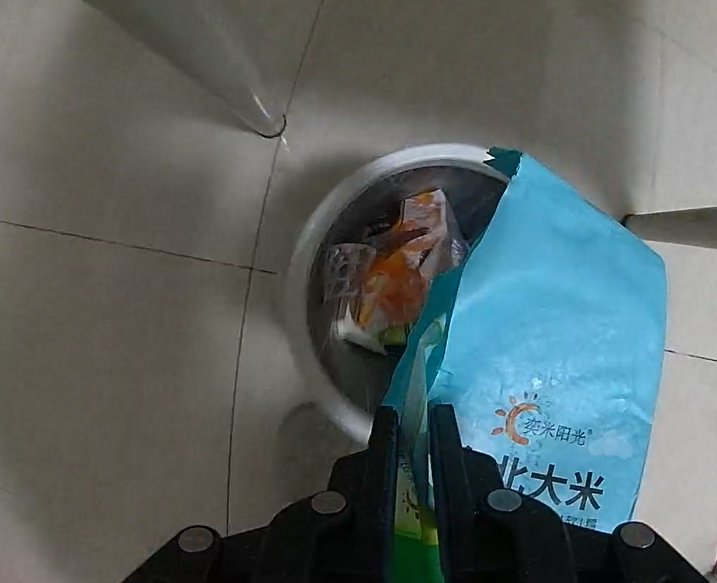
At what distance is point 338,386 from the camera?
35.5 centimetres

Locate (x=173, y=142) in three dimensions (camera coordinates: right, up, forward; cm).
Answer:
(-27.4, 21.4, 55.9)

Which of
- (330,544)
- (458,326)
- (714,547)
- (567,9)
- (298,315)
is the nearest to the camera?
(330,544)

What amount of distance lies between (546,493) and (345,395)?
0.809 feet

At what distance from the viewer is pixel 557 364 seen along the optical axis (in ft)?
0.43

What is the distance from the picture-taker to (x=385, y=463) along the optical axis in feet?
0.31

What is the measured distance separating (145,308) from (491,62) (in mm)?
628

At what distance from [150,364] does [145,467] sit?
0.608 ft

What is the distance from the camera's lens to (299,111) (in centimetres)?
56.3

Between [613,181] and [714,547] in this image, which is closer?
[613,181]

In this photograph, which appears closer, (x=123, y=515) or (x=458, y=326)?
(x=458, y=326)

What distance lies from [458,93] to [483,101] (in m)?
0.04

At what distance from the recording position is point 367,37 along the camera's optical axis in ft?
1.81

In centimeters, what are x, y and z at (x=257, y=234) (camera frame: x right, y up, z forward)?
(-14.0, 7.8, 57.9)

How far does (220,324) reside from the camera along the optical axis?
591 millimetres

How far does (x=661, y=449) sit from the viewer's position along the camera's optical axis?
2.142 ft

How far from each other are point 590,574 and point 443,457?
4.5 cm

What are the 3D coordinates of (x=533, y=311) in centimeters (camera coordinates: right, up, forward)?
(5.7, -0.6, 13.3)

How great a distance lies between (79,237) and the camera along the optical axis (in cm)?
56.9

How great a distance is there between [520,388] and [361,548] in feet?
0.26

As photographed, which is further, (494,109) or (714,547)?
(714,547)

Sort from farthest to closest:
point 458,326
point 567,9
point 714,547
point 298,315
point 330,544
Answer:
1. point 714,547
2. point 567,9
3. point 298,315
4. point 458,326
5. point 330,544

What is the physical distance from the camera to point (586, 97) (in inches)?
22.32
